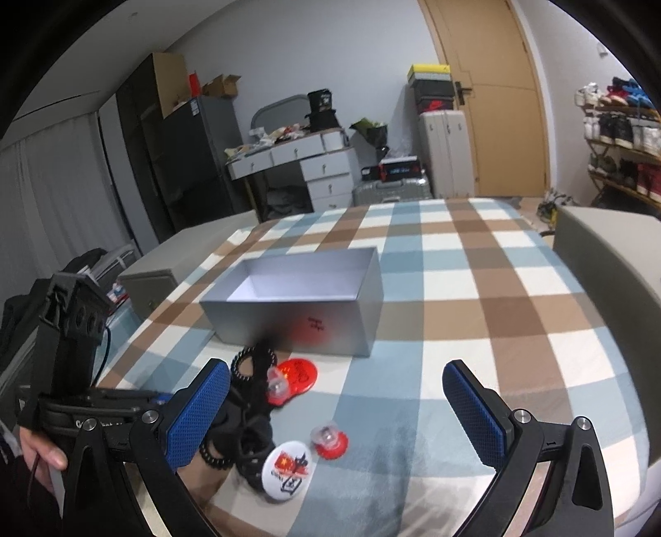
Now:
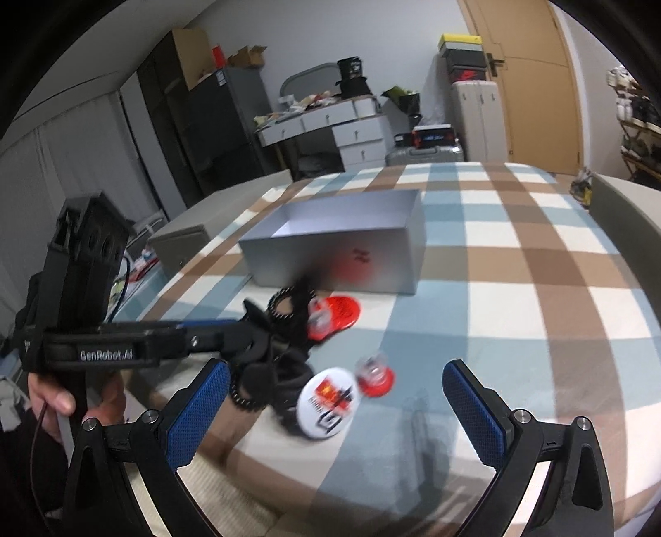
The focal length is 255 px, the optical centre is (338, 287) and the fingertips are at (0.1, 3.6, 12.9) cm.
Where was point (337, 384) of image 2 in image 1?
[293, 454]
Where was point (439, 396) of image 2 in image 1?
[392, 455]
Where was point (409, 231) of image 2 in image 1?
[360, 302]
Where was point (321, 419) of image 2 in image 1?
[283, 486]
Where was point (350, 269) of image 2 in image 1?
[307, 333]
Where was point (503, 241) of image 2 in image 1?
[462, 291]
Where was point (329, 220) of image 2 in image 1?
[288, 277]
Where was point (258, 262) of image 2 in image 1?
[220, 321]
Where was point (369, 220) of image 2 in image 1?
[324, 286]
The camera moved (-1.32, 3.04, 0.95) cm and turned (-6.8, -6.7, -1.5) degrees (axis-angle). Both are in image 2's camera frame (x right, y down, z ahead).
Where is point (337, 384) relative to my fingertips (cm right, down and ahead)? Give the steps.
Same point in image 1: (293, 454)
Lens distortion: too large to triangulate
Estimated depth ≈ 13.4 cm
Right of the camera ≈ 0.0 cm
Down from the camera ≈ 5.4 cm
From the fingertips = (right, down, depth) - fingertips = (0.0, 5.4, 13.4) - (0.1, 3.6, 12.9) = (-0.1, 1.8, 0.5) cm
Would closing now pinch that exact spot? maybe
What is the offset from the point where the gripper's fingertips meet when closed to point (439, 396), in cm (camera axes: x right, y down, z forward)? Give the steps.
Same point in image 1: (392, 455)
Lens distortion: too large to triangulate
Estimated depth ≈ 13.7 cm
Right of the camera ≈ 6.2 cm
Down from the camera ≈ 6.7 cm
From the fingertips = (right, down, depth) - fingertips = (6.2, 6.7, 13.7) - (0.1, 3.6, 12.9) = (6.1, 3.1, 0.8) cm
Would closing now pinch that exact spot? no
